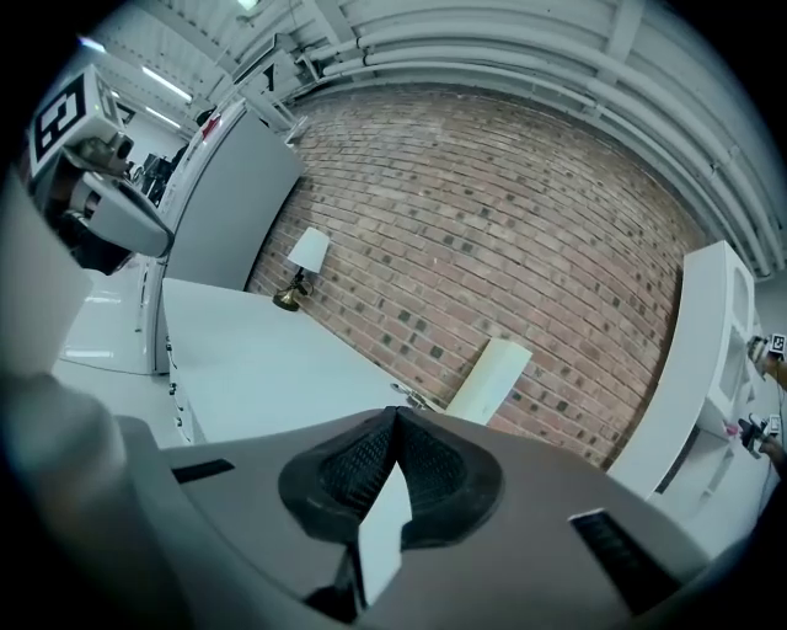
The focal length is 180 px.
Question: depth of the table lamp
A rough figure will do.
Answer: 30 inches

